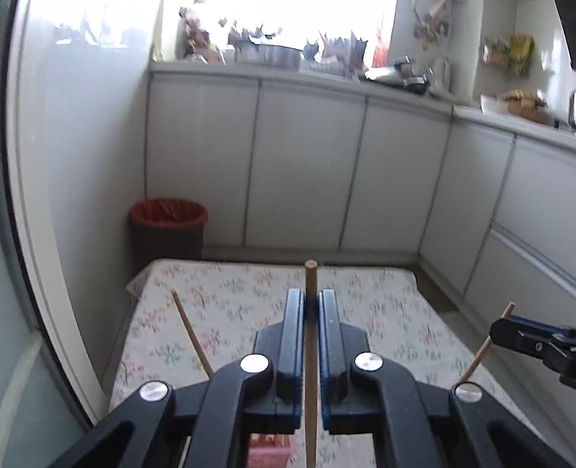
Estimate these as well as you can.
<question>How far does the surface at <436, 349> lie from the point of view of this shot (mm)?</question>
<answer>534</answer>
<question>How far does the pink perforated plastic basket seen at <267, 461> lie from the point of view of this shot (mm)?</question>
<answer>260</answer>
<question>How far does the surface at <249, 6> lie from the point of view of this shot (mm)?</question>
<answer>1427</answer>
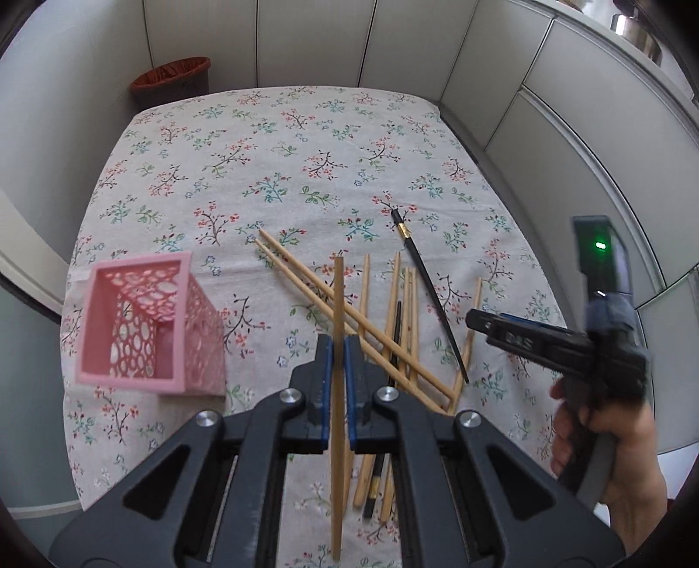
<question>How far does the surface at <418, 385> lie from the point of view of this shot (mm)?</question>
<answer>211</answer>
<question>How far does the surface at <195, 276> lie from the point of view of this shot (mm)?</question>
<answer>230</answer>
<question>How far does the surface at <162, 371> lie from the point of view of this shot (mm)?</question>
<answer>184</answer>
